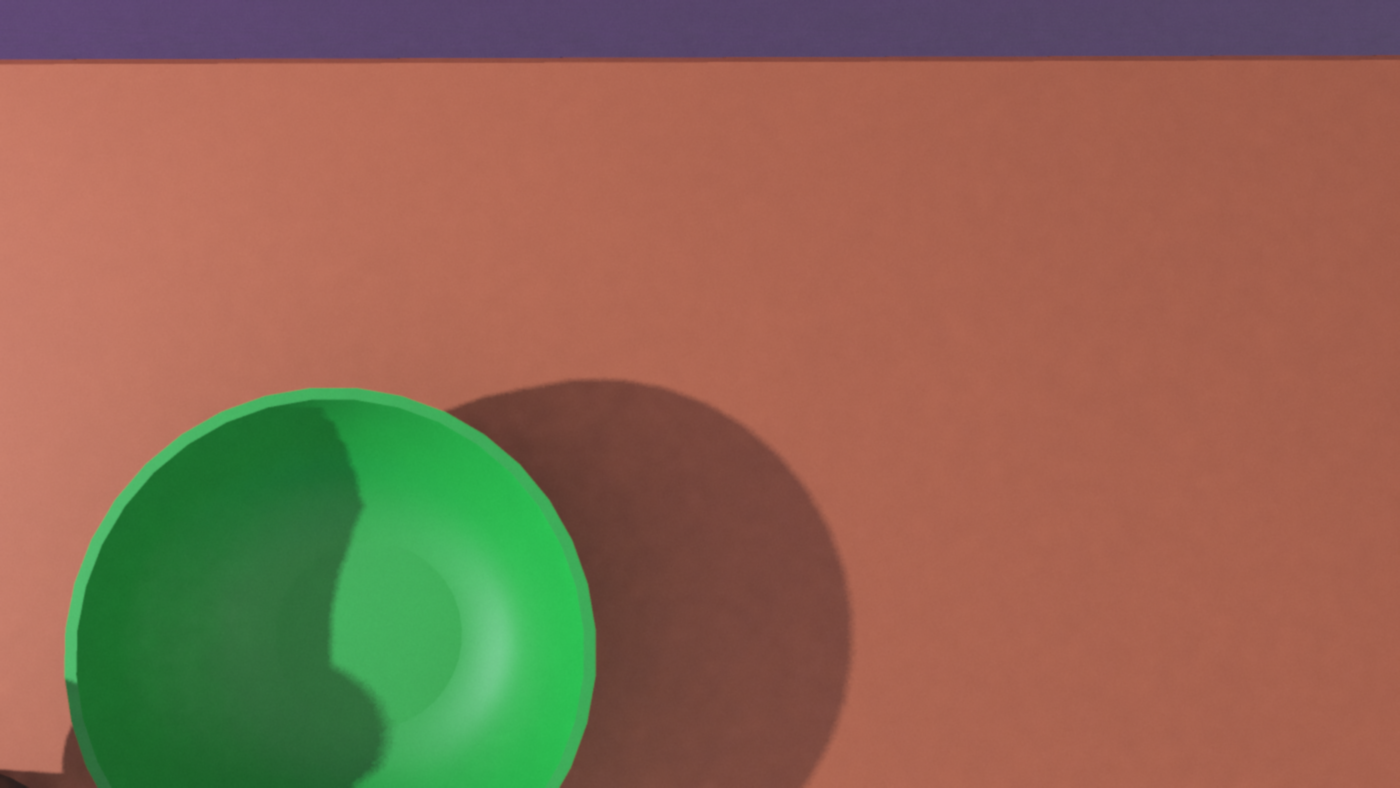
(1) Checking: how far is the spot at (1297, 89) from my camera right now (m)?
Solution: 0.454 metres
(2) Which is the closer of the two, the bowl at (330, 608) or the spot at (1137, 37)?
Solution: the bowl at (330, 608)
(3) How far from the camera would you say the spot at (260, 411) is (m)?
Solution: 0.401 metres
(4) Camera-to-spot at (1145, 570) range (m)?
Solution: 0.446 metres
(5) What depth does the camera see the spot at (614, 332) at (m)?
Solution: 0.451 metres
